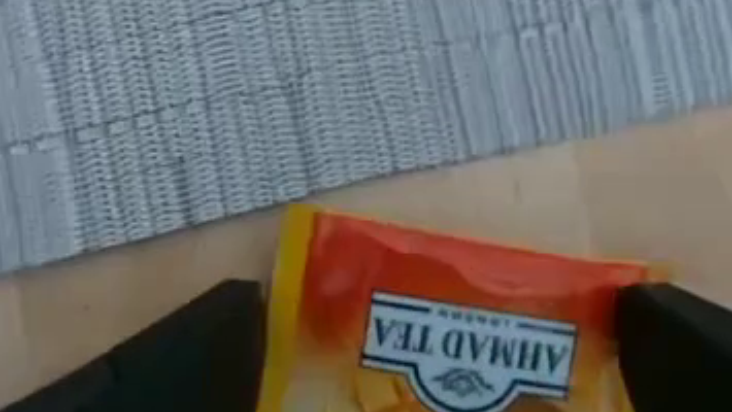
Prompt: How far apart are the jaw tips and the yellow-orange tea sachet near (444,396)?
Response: approximately 1.7 centimeters

